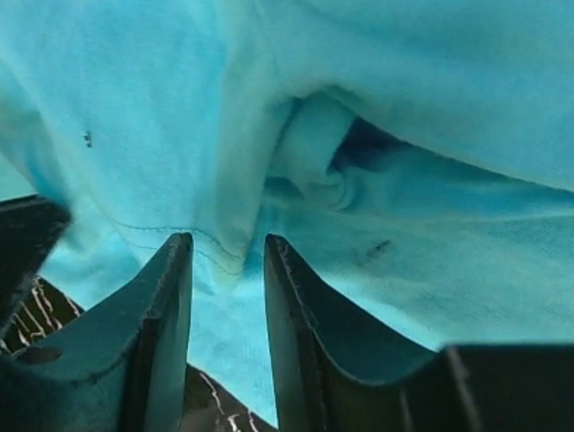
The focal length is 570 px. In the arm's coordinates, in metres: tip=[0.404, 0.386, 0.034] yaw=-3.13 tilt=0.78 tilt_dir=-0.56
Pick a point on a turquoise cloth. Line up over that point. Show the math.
Turquoise cloth: at (158, 24)
Where the gripper would land: (230, 246)
Gap right in the picture ~ -0.018 m
Gap up in the picture ~ 0.056 m
Picture right, in the arm's axes = (cos(yaw), sin(yaw)) = (cos(-3.13), sin(-3.13)) = (-1.000, -0.012)
Picture up, in the arm's axes = (-sin(yaw), cos(yaw)) = (0.012, -1.000)
Move = gap right * picture right + gap up * picture up = -0.018 * (-1.000, -0.012) + 0.056 * (0.012, -1.000) = (0.019, -0.056) m
Target = tip + move = (0.404, 0.386) + (0.019, -0.056) = (0.423, 0.330) m
Length of the move = sqrt(0.019**2 + (-0.056)**2) = 0.059 m
Lined up to begin with (within 0.02 m)? 0.059 >= 0.02, so no
